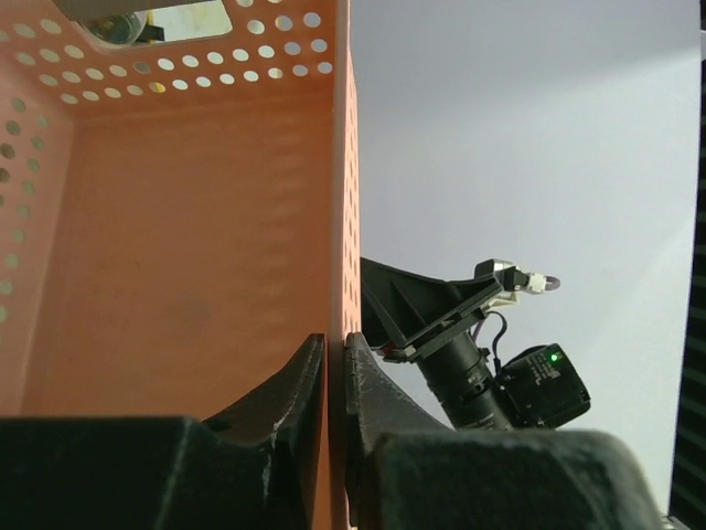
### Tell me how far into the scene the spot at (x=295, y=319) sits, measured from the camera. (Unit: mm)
About 217 millimeters from the camera.

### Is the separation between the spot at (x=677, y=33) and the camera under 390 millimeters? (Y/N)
N

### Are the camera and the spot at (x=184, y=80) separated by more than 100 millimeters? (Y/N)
Y

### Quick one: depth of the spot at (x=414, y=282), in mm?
Close to 356 millimeters.

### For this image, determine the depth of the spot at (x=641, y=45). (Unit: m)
0.789 meters from the camera.

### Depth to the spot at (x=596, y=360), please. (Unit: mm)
Approximately 828 millimeters.

